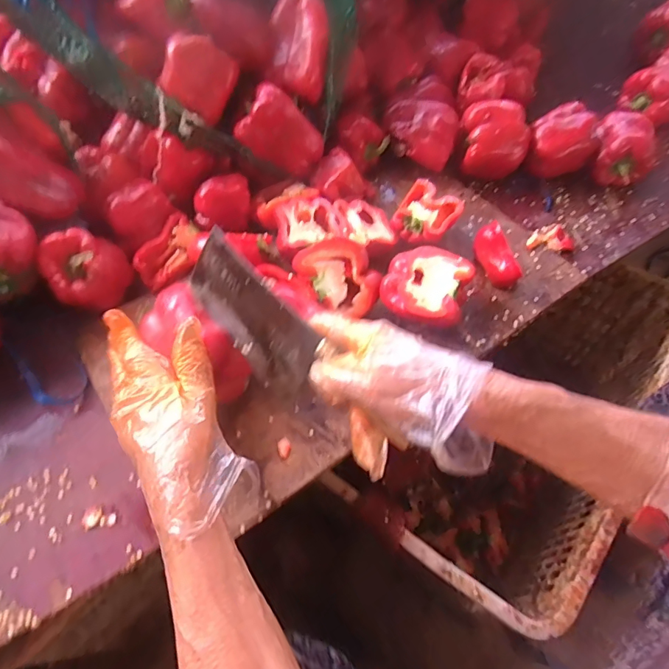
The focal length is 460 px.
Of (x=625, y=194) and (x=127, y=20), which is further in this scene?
(x=625, y=194)

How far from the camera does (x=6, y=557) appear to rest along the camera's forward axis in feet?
1.336

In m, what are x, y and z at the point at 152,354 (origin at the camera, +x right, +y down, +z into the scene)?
(-0.152, 0.017, 0.381)

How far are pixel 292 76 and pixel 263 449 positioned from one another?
1.501ft

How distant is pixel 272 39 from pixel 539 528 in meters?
0.774

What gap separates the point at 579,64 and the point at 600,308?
2.006 feet

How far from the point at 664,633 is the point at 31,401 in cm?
61.8

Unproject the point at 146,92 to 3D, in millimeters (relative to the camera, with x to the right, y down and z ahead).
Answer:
(-222, -285, 540)

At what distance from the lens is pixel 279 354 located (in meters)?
0.390

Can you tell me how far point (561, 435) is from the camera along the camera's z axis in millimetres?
290

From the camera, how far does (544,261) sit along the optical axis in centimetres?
57.3

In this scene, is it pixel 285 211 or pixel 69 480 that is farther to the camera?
pixel 285 211

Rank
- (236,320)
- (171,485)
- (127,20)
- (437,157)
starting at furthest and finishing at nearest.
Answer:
(437,157) → (127,20) → (236,320) → (171,485)

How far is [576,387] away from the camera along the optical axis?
2.864 ft

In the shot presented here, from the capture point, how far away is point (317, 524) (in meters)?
0.739

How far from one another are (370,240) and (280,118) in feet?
0.619

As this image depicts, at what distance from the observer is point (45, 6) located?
0.513 meters

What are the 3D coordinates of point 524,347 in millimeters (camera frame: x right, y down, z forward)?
(372, 25, 899)

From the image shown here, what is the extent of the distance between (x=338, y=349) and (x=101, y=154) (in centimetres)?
48.1

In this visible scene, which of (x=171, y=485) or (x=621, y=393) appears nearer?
(x=171, y=485)

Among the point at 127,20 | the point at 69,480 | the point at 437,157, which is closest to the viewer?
the point at 69,480

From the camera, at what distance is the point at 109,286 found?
0.507 meters

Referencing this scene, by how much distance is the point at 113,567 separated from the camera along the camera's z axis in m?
0.409
